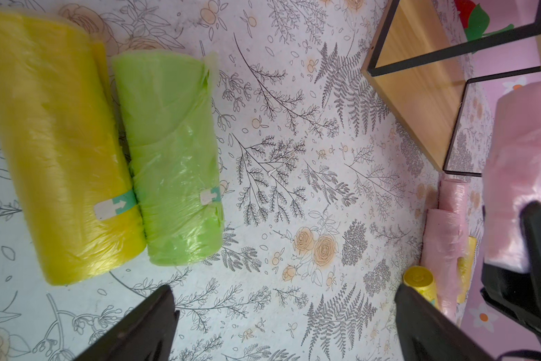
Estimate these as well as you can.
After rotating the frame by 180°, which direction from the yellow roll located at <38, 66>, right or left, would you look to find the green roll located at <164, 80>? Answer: left
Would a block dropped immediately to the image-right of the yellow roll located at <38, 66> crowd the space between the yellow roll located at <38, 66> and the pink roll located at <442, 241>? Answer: yes
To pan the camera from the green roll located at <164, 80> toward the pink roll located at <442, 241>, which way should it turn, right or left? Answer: right
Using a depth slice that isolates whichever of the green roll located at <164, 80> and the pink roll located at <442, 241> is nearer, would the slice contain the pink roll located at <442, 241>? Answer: no
